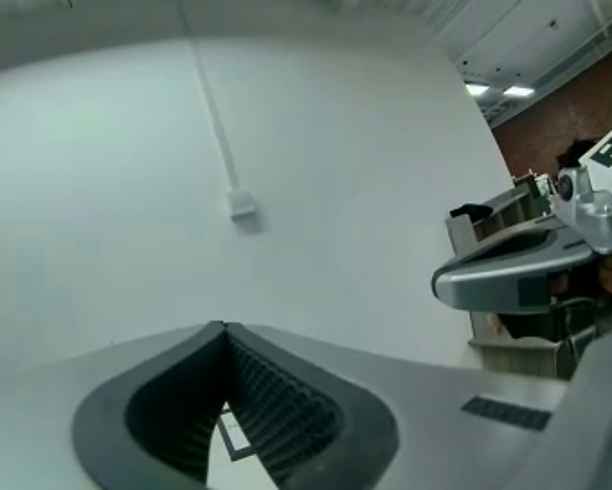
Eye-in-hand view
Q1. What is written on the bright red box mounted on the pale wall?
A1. The small box mounted on the pale wall is white, not bright red.

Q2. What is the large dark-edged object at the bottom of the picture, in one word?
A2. Gripper

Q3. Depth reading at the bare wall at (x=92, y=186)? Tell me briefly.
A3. Looks like 73 cm.

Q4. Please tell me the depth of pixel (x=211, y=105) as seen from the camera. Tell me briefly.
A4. Roughly 96 cm from the viewpoint.

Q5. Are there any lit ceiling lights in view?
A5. Yes, at the upper right.

